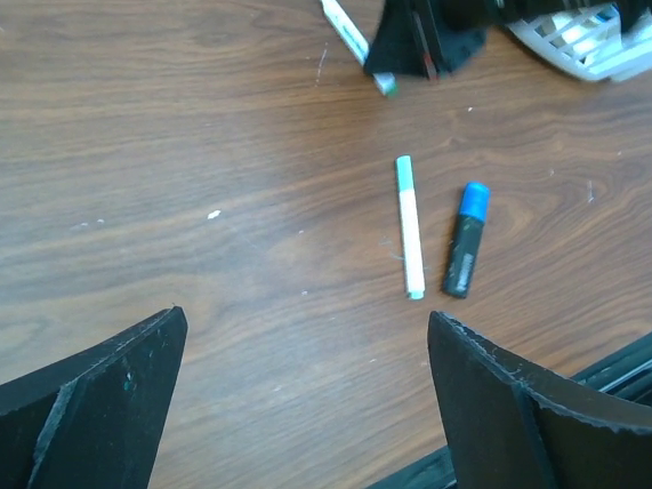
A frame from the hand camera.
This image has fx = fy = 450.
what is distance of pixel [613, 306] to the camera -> About 0.483 m.
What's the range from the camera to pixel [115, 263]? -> About 0.289 m.
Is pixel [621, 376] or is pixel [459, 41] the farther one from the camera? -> Pixel [621, 376].
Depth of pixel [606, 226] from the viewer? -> About 0.499 m.
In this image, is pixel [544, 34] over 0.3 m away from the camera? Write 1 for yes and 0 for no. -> 1
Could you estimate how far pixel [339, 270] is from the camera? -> About 0.353 m.
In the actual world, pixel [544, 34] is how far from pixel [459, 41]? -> About 0.208 m.
